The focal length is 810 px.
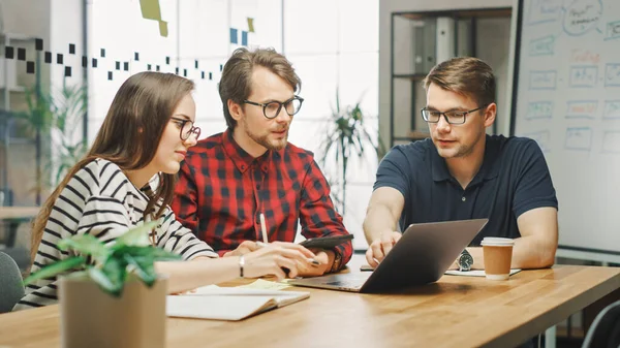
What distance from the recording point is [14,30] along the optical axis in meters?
2.79

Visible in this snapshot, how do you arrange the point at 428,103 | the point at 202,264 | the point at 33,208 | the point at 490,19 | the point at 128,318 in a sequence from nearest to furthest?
the point at 128,318 < the point at 202,264 < the point at 428,103 < the point at 33,208 < the point at 490,19

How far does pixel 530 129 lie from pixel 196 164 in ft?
6.89

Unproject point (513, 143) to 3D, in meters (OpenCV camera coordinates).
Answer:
(0.64, -0.10, 2.55)

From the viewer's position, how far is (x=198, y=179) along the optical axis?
7.98 feet

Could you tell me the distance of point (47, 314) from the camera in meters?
1.46

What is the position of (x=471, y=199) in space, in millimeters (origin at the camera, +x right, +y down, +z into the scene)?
(497, 79, 2488)

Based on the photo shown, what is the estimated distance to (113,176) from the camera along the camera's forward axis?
1.74 m

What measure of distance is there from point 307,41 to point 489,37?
1330mm

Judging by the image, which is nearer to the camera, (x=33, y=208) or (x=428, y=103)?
(x=428, y=103)

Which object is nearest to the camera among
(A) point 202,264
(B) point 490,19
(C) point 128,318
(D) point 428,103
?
(C) point 128,318

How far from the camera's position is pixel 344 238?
2004mm

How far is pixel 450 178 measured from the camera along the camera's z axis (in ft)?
8.23

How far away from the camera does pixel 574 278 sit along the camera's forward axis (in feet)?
6.77

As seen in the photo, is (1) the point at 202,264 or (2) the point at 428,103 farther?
(2) the point at 428,103

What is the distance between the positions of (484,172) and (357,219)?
10.4 ft

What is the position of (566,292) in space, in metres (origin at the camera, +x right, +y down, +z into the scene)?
(0.58, 0.27, 1.82)

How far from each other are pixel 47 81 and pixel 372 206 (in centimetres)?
130

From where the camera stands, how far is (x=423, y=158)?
2594 mm

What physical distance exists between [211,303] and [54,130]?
1.70 meters

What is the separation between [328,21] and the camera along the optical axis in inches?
226

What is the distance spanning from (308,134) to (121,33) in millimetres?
2577

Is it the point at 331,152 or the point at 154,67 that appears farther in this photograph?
the point at 331,152
